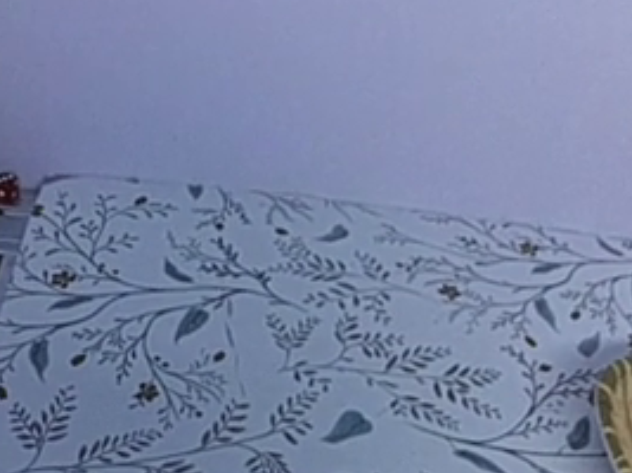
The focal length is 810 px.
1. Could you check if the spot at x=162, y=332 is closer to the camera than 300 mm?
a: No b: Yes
a
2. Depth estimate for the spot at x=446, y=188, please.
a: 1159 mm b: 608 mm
b
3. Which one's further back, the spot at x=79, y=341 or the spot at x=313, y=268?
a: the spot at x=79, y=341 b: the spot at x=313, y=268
b
